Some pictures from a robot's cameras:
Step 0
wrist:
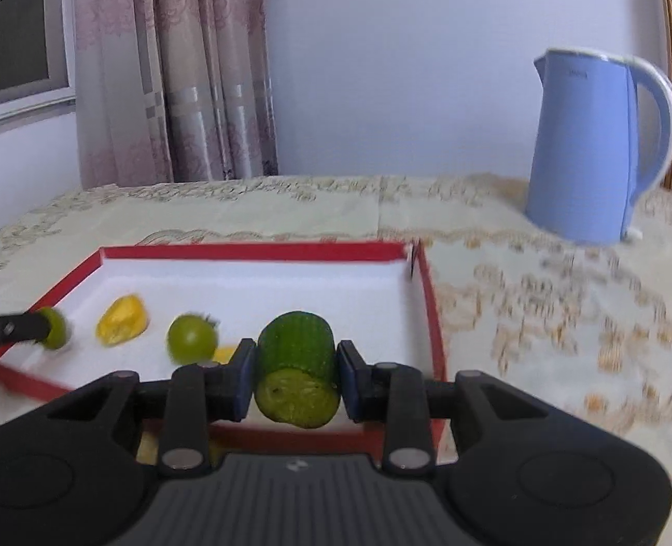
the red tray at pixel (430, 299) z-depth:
25.8 cm
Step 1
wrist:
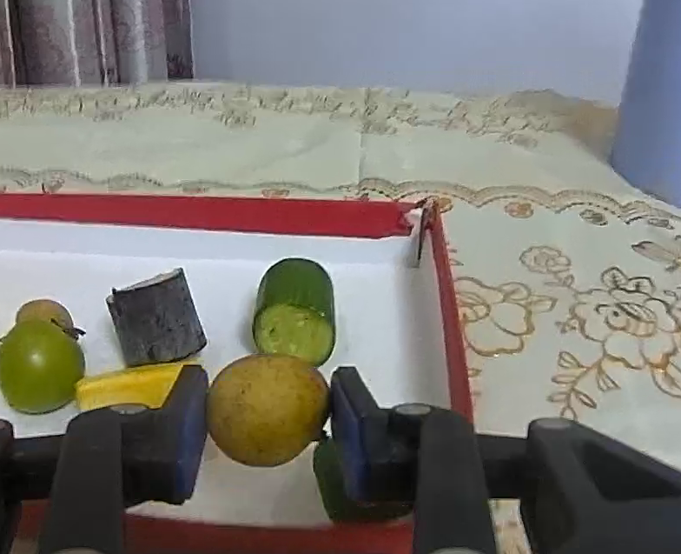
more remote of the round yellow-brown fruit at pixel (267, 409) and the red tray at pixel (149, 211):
the red tray
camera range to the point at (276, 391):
13.5 cm
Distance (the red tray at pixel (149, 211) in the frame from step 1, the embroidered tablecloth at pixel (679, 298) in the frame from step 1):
28.8 cm
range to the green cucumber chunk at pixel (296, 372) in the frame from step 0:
11.6 cm
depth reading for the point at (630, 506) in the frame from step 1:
6.8 cm
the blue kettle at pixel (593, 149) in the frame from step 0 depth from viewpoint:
36.4 cm
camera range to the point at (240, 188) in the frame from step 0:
60.7 cm
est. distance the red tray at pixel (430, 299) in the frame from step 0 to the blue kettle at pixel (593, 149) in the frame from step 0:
30.9 cm
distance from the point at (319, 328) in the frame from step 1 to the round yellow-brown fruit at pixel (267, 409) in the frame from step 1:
12.4 cm
